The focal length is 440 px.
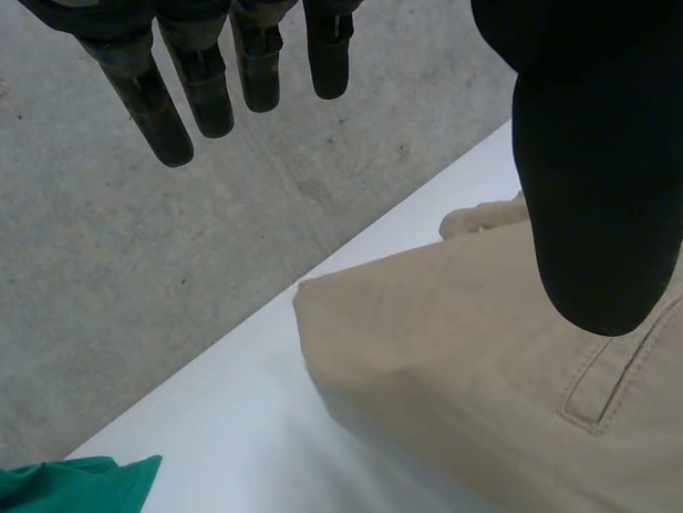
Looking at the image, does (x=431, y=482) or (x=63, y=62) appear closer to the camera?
(x=431, y=482)

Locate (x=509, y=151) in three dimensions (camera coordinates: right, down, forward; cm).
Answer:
(25.9, -16.2, 66.9)

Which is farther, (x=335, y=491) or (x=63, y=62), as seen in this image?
(x=63, y=62)

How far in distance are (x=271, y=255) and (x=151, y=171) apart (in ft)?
0.673

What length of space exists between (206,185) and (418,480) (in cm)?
50.2

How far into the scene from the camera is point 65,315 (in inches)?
21.70

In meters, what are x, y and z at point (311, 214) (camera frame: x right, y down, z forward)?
(-0.047, -0.067, 0.692)

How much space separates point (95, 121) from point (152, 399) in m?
0.368

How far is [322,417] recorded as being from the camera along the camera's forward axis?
332 mm

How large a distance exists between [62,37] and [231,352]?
0.445 meters

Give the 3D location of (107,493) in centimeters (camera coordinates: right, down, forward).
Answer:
(-19.5, 19.8, 35.8)

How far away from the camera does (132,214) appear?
579 millimetres

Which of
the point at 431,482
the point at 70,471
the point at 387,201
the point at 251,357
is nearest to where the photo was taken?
the point at 431,482

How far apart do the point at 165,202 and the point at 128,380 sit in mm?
249

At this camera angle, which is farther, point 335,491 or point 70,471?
point 70,471

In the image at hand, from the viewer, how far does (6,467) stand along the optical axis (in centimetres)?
53.1

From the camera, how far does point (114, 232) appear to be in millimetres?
571

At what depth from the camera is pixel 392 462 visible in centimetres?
25.6

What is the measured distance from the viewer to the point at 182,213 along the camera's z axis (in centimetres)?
60.6

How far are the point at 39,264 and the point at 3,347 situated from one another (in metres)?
0.108

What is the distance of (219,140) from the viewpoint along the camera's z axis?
24.57 inches

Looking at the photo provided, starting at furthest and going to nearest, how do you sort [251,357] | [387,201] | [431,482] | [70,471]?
[387,201] > [251,357] > [70,471] > [431,482]

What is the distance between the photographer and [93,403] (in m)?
0.570
